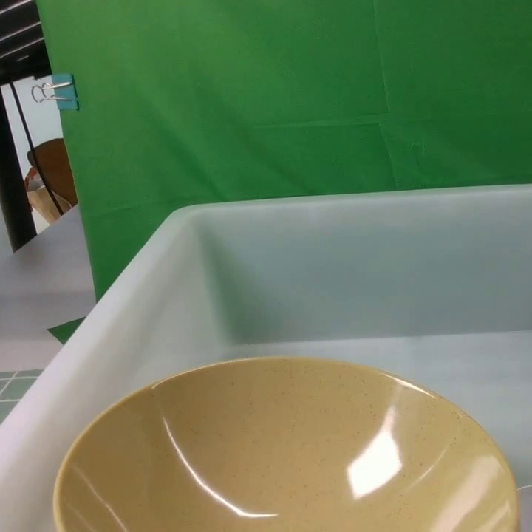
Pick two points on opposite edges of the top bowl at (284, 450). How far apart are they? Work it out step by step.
Physical size: about 22.1 cm
Edge pixels: (73, 444), (495, 444)
Size in pixels = 495 - 73 = 422 px
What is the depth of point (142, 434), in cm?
37.8
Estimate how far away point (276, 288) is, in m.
0.665
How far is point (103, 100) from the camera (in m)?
0.646
